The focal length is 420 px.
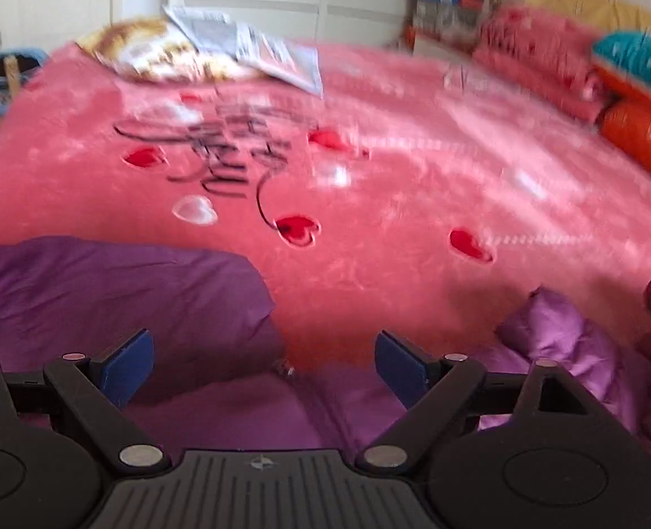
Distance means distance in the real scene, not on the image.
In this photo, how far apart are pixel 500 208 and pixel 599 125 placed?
98.0 centimetres

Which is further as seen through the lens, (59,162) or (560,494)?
(59,162)

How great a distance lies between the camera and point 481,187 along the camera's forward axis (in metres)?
0.49

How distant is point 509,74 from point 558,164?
0.88 meters

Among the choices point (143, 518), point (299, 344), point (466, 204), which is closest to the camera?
point (143, 518)

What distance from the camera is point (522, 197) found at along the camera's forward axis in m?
0.50

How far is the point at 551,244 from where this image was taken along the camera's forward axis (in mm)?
418

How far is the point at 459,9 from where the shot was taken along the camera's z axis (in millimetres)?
1820

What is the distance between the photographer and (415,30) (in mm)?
2076

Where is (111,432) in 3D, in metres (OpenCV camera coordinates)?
(-0.036, 0.029, 0.061)

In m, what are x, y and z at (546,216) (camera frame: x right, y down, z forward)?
(0.278, -0.056, 0.470)

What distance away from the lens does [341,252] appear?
0.33 metres

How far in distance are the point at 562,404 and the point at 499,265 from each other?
0.999 ft

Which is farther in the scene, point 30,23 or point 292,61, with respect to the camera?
point 30,23

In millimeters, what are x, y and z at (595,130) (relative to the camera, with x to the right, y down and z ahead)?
(833, -385, 1033)

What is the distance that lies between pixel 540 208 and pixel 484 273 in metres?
0.21

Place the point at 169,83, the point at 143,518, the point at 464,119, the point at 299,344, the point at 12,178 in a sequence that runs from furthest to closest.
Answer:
the point at 464,119
the point at 169,83
the point at 12,178
the point at 299,344
the point at 143,518

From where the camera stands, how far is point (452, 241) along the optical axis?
372 mm

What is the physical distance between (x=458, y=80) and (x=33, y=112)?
40.35 inches

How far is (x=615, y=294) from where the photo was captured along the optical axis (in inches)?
14.73

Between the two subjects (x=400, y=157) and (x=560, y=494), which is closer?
(x=560, y=494)

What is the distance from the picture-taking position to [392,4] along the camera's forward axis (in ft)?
6.81

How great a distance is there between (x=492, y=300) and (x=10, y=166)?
0.47 meters
